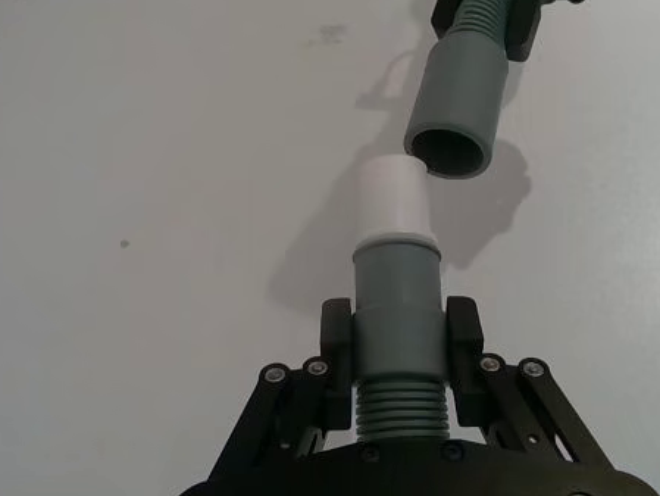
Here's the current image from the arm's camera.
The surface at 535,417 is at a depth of 0.128 m.
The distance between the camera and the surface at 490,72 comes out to 0.178 m.
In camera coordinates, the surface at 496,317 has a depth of 0.258 m.
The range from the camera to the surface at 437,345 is 0.146 m.
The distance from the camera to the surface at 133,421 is 0.253 m.
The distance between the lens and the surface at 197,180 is 0.329 m.
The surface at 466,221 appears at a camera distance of 0.289 m.
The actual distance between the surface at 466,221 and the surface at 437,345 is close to 0.154 m.
